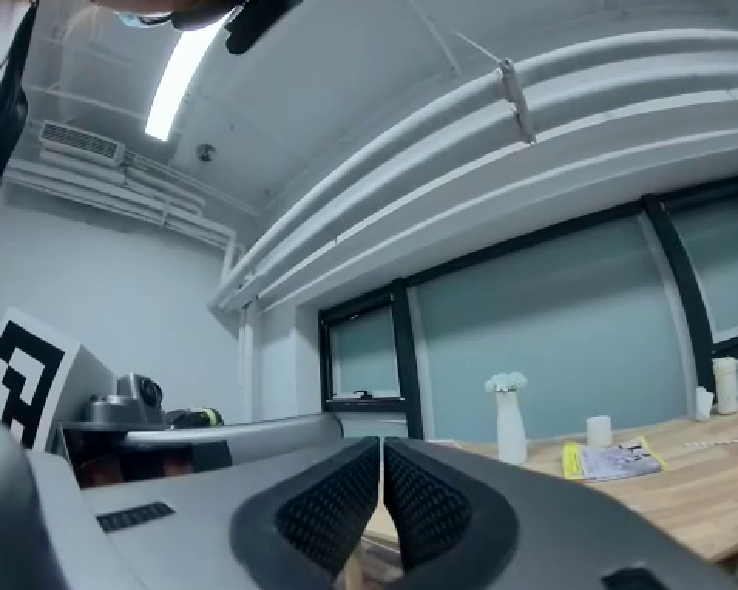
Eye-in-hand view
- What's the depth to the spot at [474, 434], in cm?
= 112.0
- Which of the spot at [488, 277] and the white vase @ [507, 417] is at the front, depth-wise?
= white vase @ [507, 417]
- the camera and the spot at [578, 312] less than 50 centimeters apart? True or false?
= False
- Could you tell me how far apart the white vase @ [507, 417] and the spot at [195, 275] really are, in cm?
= 297.9
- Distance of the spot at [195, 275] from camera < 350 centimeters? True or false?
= True
